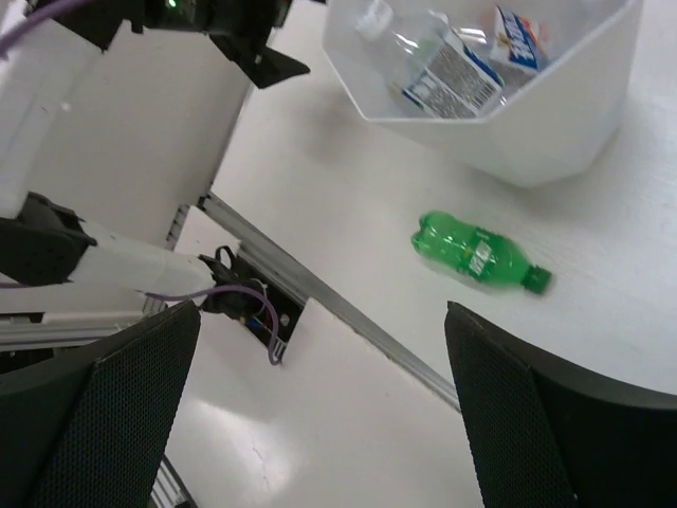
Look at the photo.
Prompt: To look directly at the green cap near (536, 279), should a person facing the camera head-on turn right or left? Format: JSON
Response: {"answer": "left"}

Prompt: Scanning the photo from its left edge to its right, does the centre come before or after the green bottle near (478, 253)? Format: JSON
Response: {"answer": "before"}

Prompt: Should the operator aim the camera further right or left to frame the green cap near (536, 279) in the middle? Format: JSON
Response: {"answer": "right"}

